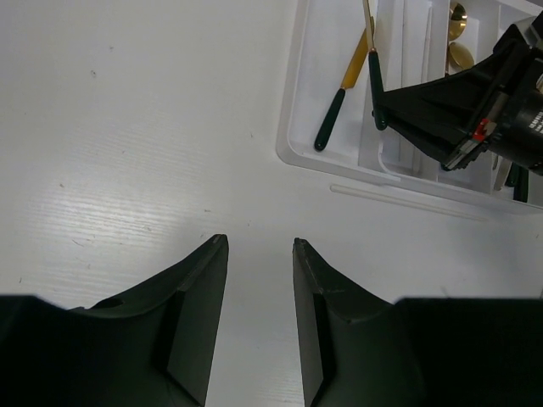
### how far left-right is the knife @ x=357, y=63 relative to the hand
It comes to 10.8 centimetres to the right.

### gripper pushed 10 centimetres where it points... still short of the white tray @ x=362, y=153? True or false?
True.

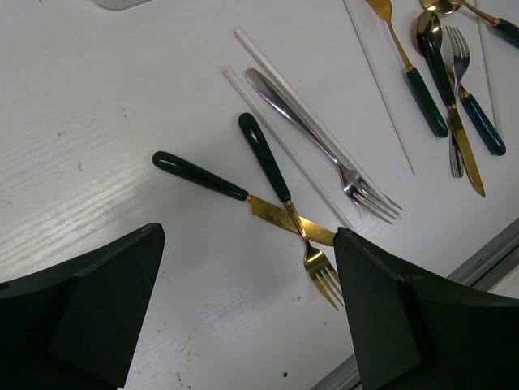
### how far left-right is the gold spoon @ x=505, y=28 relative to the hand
It comes to 28.6 centimetres to the right.

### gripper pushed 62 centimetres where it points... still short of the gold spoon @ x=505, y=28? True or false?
False.

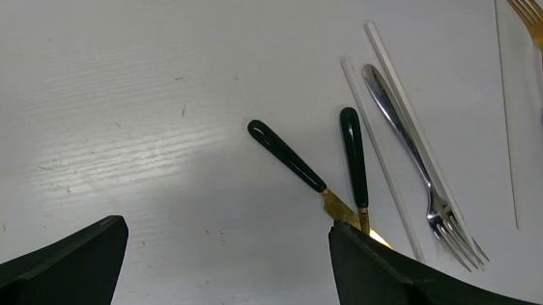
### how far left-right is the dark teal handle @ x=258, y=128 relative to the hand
It comes to 1.9 centimetres to the right.

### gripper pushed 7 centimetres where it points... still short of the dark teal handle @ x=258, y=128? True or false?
True.

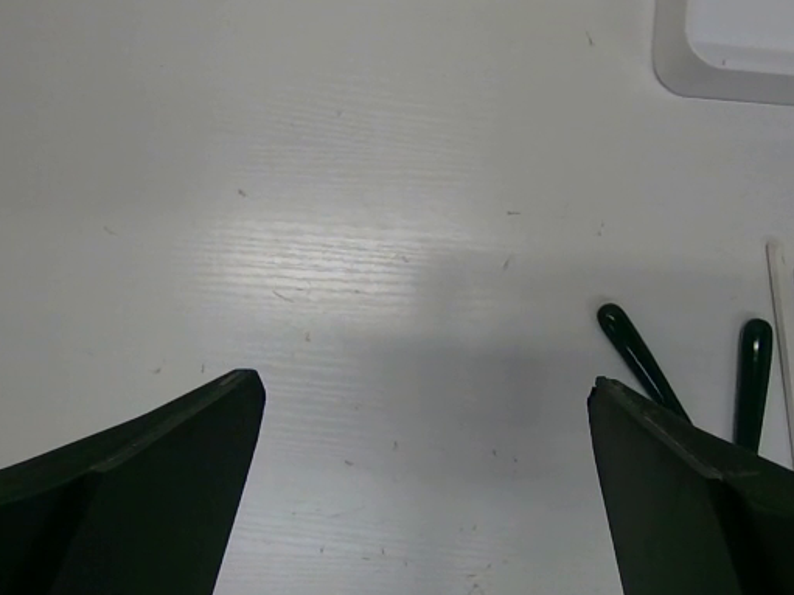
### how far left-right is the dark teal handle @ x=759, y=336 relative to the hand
It comes to 16.6 centimetres to the right.

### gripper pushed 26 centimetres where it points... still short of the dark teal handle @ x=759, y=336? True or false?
False.

